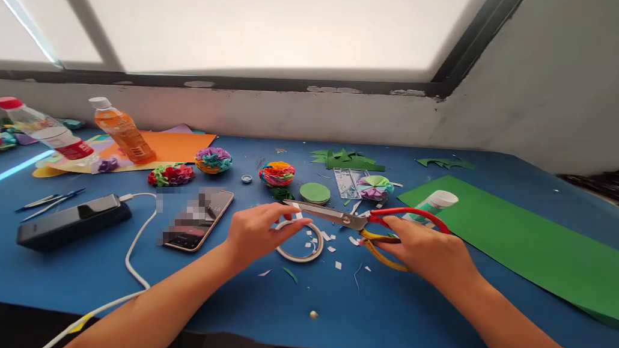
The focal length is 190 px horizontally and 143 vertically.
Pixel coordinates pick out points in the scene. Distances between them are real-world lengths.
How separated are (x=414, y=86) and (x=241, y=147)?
54.1cm

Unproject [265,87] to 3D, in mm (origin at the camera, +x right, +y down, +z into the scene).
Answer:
(-130, -338, 530)

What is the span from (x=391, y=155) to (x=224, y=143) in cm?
53.0

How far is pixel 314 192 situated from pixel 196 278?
279mm

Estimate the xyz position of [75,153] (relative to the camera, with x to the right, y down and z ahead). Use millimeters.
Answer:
(-588, -66, 369)

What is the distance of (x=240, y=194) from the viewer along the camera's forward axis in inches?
16.39

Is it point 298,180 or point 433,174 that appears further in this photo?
point 433,174

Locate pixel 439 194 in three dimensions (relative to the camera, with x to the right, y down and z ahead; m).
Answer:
(0.199, 0.042, 0.354)

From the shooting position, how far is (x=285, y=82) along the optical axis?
526 millimetres

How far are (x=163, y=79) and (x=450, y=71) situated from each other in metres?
0.810

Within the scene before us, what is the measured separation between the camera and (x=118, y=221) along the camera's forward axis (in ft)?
1.005

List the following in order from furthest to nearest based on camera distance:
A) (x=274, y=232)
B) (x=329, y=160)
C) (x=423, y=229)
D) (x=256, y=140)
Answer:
(x=256, y=140) > (x=329, y=160) > (x=423, y=229) > (x=274, y=232)

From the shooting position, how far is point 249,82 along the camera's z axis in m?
0.517

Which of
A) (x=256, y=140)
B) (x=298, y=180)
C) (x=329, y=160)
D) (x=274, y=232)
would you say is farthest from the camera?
(x=256, y=140)

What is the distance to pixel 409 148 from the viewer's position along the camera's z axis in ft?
2.341

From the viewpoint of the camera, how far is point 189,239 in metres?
0.300

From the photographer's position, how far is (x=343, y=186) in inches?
18.90

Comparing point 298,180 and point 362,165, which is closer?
point 298,180

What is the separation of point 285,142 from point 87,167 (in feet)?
1.900

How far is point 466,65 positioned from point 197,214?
2.566 ft

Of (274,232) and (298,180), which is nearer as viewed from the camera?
(274,232)

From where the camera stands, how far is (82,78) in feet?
1.501

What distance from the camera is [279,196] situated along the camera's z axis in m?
0.390
